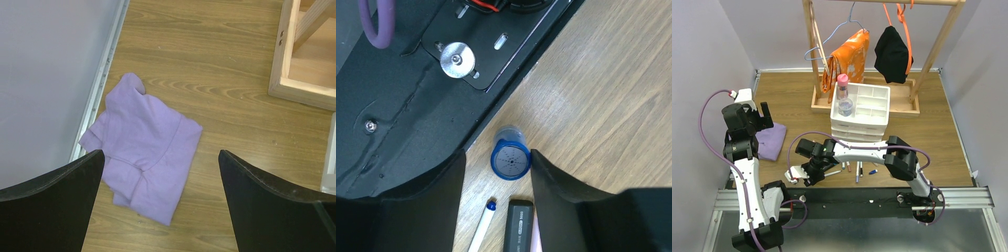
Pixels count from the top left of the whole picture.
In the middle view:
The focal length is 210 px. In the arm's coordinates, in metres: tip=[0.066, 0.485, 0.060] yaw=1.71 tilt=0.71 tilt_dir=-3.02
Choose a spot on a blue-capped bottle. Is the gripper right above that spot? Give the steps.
Blue-capped bottle: at (510, 159)
Spot straight below the gripper: (497, 154)
Gap right in the picture ~ 0.009 m
Gap up in the picture ~ 0.001 m
Picture right, in the arm's axes = (cos(yaw), sin(yaw)) = (cos(1.71), sin(1.71)) = (-0.139, 0.990)
Picture up, in the arm's axes = (-sin(yaw), cos(yaw)) = (-0.990, -0.139)
Move = gap right * picture right + gap up * picture up = 0.009 * (-0.139, 0.990) + 0.001 * (-0.990, -0.139) = (-0.002, 0.009) m
Goal = tip + move = (0.066, 0.485) + (-0.002, 0.009) = (0.064, 0.494) m
Length of the move = sqrt((-0.002)**2 + 0.009**2) = 0.009 m
Lined up (within 0.02 m)? 0.009 < 0.02, so yes
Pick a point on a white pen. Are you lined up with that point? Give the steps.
White pen: at (482, 227)
Spot straight below the gripper: (497, 154)
Gap right in the picture ~ -0.017 m
Gap up in the picture ~ -0.086 m
Picture right, in the arm's axes = (cos(yaw), sin(yaw)) = (cos(1.71), sin(1.71)) = (-0.139, 0.990)
Picture up, in the arm's axes = (-sin(yaw), cos(yaw)) = (-0.990, -0.139)
Move = gap right * picture right + gap up * picture up = -0.017 * (-0.139, 0.990) + (-0.086) * (-0.990, -0.139) = (0.088, -0.005) m
Goal = tip + move = (0.066, 0.485) + (0.088, -0.005) = (0.154, 0.480) m
Length of the move = sqrt(0.088**2 + (-0.005)**2) = 0.088 m
Lined up (within 0.02 m)? 0.088 >= 0.02, so no
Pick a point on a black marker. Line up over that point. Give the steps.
Black marker: at (519, 226)
Spot straight below the gripper: (497, 154)
Gap right in the picture ~ 0.019 m
Gap up in the picture ~ -0.081 m
Picture right, in the arm's axes = (cos(yaw), sin(yaw)) = (cos(1.71), sin(1.71)) = (-0.139, 0.990)
Picture up, in the arm's axes = (-sin(yaw), cos(yaw)) = (-0.990, -0.139)
Move = gap right * picture right + gap up * picture up = 0.019 * (-0.139, 0.990) + (-0.081) * (-0.990, -0.139) = (0.078, 0.030) m
Goal = tip + move = (0.066, 0.485) + (0.078, 0.030) = (0.144, 0.515) m
Length of the move = sqrt(0.078**2 + 0.030**2) = 0.084 m
Lined up to begin with (within 0.02 m)? 0.084 >= 0.02, so no
